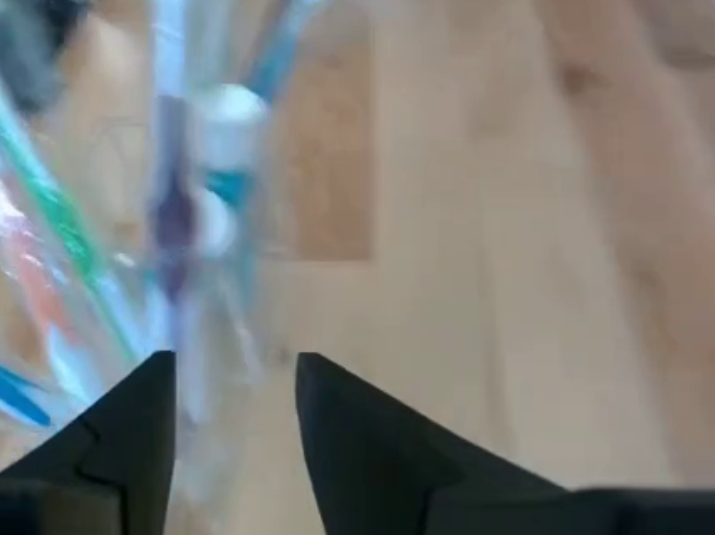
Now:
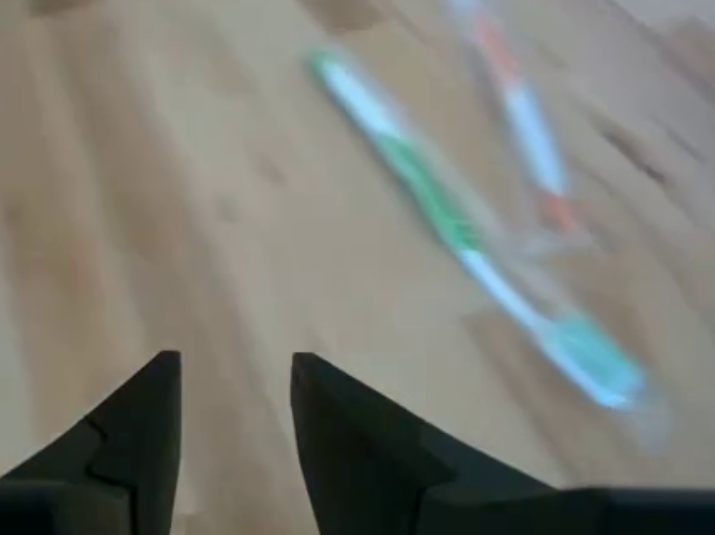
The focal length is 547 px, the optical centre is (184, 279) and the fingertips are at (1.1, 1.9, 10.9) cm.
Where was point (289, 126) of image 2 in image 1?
out of view
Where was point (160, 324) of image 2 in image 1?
out of view
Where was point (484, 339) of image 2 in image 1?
out of view
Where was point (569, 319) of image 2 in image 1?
out of view
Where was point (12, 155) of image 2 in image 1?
[639, 211]
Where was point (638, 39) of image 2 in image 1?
out of view
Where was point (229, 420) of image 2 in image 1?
out of view
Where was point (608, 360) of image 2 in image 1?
out of view
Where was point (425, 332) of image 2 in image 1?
out of view
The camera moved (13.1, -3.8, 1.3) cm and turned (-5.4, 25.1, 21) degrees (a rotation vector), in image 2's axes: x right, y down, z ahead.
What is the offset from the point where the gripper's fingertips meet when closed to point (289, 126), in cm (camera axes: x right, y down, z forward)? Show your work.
Same point in image 1: out of view, so can't triangulate
Estimated depth ≈ 24.3 cm
Right of the camera = (x − centre x) × depth / focal length = (289 − 184) × 24.3 / 547 = 4.7 cm
Down from the camera = (y − centre y) × depth / focal length = (126 − 279) × 24.3 / 547 = -6.8 cm
Offset = (right, down, depth) − fingertips = (4.7, -6.8, 24.3) − (1.1, 1.9, 10.9) = (3.6, -8.7, 13.4) cm
If I closed now, would that point be between the fingertips? no
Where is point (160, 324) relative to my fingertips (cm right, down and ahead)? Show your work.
Same point in image 1: out of view, so can't triangulate
Estimated depth ≈ 20.6 cm
Right of the camera = (x − centre x) × depth / focal length = (160 − 184) × 20.6 / 547 = -0.9 cm
Down from the camera = (y − centre y) × depth / focal length = (324 − 279) × 20.6 / 547 = 1.7 cm
Offset = (right, down, depth) − fingertips = (-0.9, 1.7, 20.6) − (1.1, 1.9, 10.9) = (-2.0, -0.2, 9.7) cm
If I closed now, would that point be between the fingertips? no
